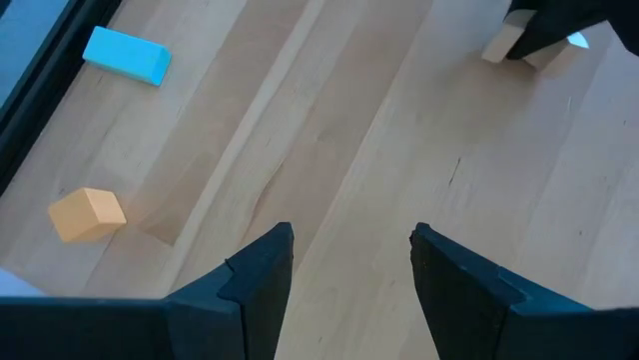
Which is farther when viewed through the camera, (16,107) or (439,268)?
(16,107)

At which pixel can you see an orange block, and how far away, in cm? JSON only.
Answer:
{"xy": [89, 214], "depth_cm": 22.5}

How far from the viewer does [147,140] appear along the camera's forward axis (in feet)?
0.859

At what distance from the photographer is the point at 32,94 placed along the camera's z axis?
254 millimetres

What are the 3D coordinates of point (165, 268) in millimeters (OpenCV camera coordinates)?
(-121, 65, 247)

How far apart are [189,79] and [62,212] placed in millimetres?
136

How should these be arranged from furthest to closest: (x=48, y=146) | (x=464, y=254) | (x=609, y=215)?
(x=48, y=146)
(x=609, y=215)
(x=464, y=254)

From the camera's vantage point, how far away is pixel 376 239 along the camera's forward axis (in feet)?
0.802

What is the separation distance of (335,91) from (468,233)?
0.151 m

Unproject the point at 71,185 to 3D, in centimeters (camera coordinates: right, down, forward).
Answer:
(-20.3, 0.1, 25.9)

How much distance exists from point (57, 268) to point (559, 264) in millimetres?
383

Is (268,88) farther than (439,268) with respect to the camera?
Yes

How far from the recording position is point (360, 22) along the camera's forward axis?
10.58 inches

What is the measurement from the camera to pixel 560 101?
0.830 feet

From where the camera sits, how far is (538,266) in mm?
237

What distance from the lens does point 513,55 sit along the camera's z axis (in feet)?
0.811

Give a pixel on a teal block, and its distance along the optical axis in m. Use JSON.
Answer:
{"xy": [126, 55], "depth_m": 0.258}

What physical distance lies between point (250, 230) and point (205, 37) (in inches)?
6.58

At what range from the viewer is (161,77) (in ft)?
0.873
